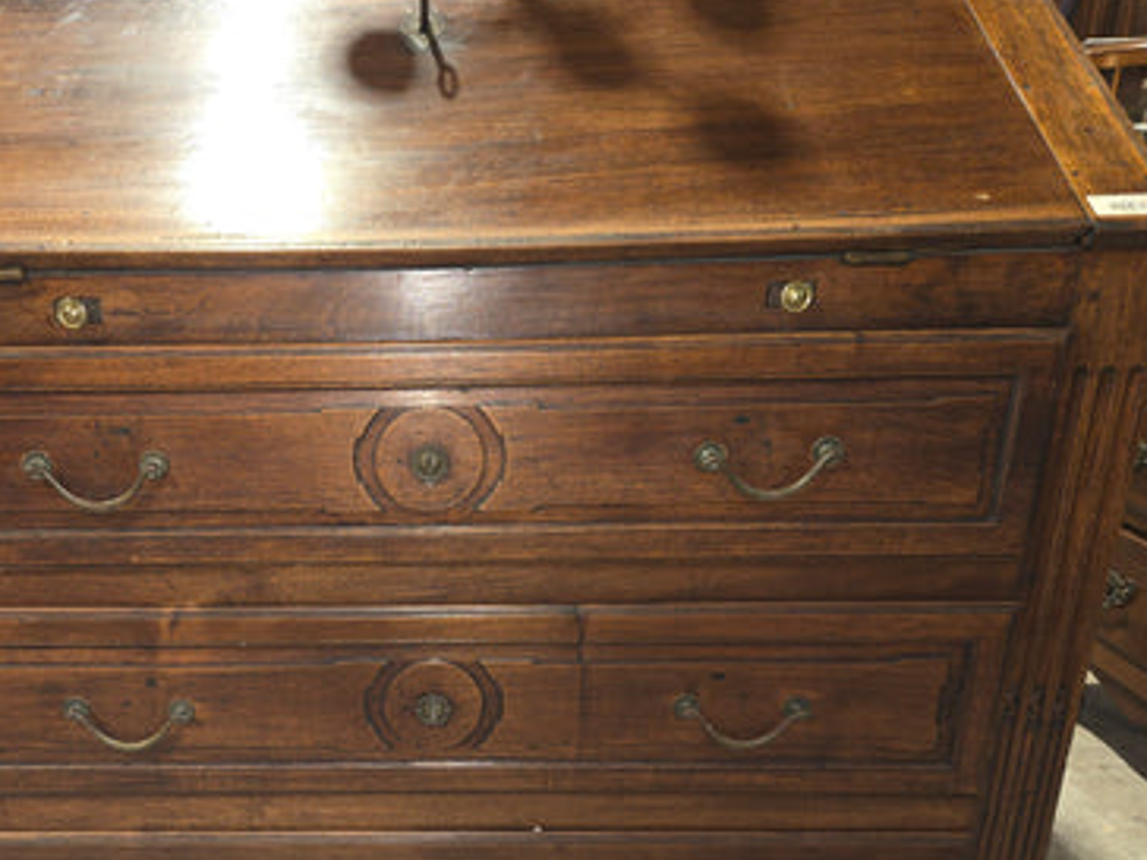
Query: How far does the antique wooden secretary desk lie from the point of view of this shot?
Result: about 1029 millimetres
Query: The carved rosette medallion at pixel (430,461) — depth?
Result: about 1019 millimetres
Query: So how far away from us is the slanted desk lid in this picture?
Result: about 1034 millimetres
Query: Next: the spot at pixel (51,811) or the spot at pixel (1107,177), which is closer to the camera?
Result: the spot at pixel (1107,177)
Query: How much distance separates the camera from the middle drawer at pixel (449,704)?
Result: about 1099 millimetres
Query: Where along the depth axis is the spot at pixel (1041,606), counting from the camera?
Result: about 1052 millimetres
